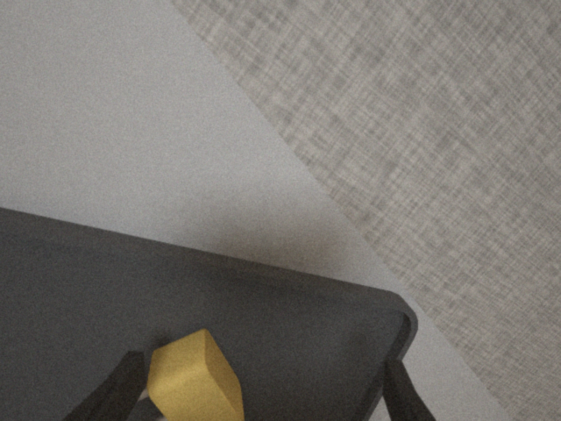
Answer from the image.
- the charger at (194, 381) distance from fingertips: 3.1 cm.
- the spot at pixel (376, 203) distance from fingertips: 8.3 cm.
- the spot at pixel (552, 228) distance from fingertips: 16.5 cm.
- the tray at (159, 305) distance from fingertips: 5.4 cm.
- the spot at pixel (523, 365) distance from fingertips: 18.8 cm.
